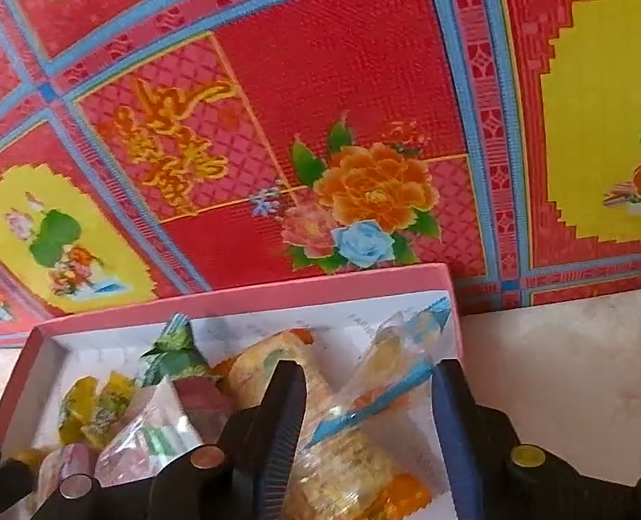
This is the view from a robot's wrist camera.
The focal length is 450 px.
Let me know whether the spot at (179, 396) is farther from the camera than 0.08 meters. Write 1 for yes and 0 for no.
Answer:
1
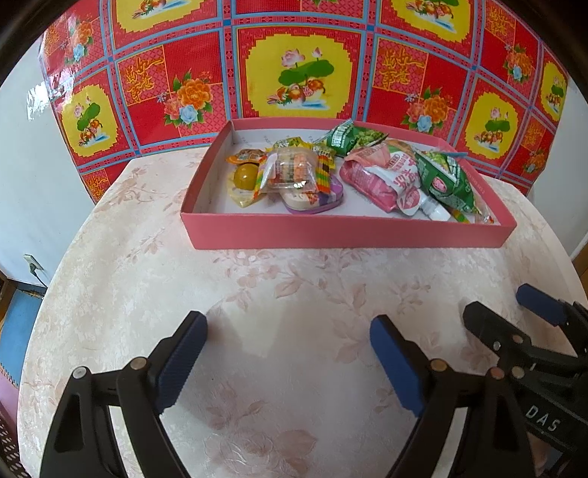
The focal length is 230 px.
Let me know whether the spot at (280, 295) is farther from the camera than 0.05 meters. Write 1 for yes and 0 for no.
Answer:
1
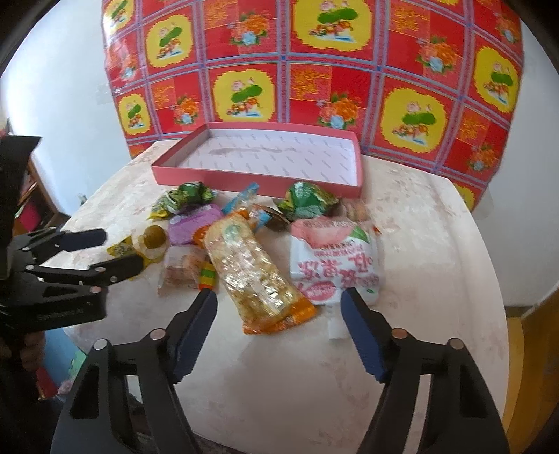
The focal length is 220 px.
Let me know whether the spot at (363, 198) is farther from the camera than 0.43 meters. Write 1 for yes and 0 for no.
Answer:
0
